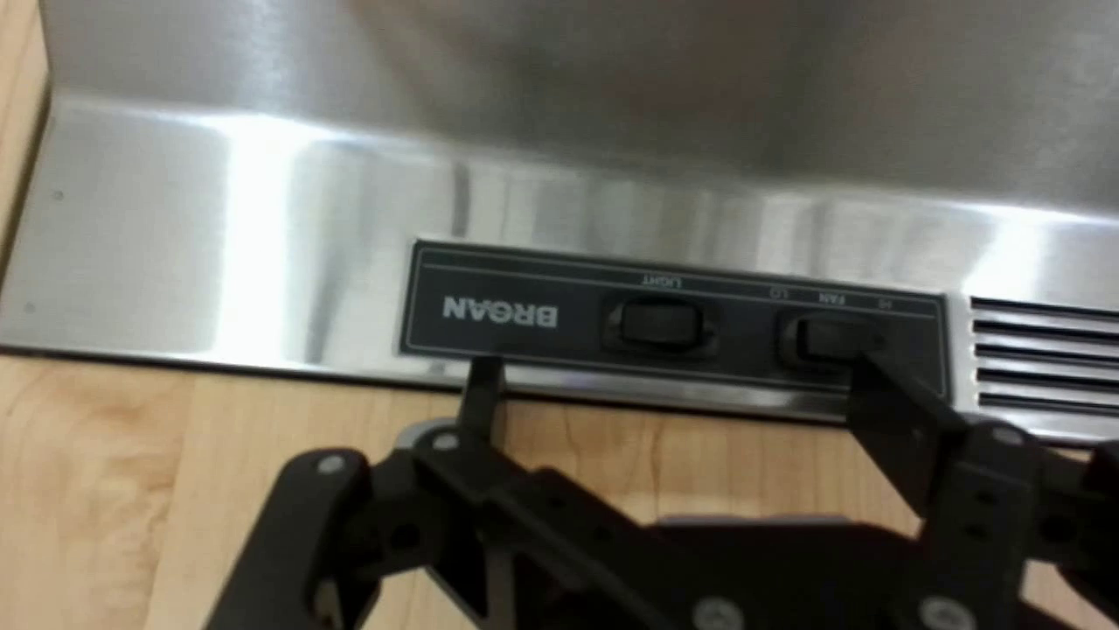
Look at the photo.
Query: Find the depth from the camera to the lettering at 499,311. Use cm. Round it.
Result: 17 centimetres
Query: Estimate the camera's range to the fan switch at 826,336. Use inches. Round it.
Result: 7 inches
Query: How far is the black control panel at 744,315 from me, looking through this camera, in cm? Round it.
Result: 17 centimetres
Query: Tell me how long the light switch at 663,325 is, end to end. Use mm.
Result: 21 millimetres
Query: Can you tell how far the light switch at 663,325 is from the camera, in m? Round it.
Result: 0.17 metres
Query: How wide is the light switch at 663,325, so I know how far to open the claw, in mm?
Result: 13 millimetres
